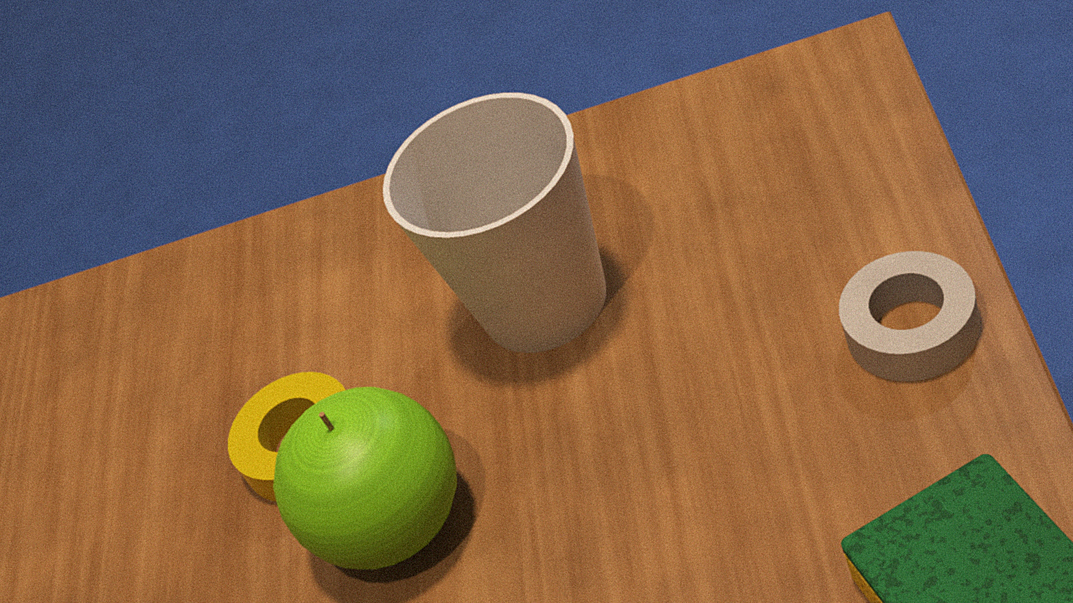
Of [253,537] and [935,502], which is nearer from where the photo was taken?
[935,502]

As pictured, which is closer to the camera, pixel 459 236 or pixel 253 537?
pixel 459 236

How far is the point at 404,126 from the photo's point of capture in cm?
236.1

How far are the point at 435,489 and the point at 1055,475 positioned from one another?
25.1cm

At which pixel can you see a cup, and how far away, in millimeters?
[484, 182], 747 millimeters

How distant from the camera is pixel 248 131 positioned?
248.2cm

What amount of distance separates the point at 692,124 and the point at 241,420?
278 mm

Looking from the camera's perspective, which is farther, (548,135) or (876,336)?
(548,135)

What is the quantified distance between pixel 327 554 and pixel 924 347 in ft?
0.870

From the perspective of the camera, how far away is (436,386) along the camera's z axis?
0.747 meters

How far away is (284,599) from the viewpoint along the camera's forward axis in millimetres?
691

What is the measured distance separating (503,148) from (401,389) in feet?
0.417

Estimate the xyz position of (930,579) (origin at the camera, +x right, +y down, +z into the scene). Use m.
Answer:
(0.144, 0.102, 0.567)

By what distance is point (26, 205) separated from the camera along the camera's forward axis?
8.354 ft

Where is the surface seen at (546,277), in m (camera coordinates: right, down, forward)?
(0.005, -0.011, 0.697)

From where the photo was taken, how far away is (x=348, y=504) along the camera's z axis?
635mm

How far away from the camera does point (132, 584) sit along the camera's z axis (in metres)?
0.726

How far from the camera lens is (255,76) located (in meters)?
2.580
